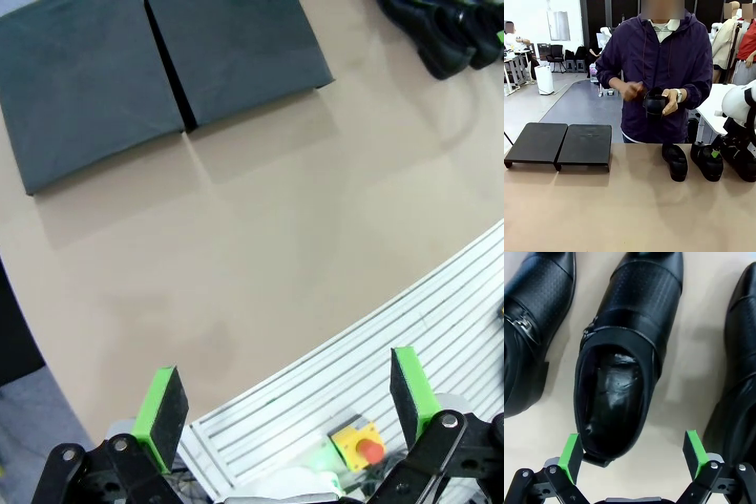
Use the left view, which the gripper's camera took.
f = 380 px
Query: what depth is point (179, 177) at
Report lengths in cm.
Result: 50.3 centimeters
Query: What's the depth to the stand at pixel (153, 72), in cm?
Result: 42.9 centimeters
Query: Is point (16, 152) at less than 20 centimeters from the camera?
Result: No
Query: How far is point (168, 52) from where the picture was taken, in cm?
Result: 43.1 centimeters
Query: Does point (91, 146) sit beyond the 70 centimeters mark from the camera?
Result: No
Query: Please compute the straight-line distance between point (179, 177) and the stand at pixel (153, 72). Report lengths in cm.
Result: 14.6 centimeters
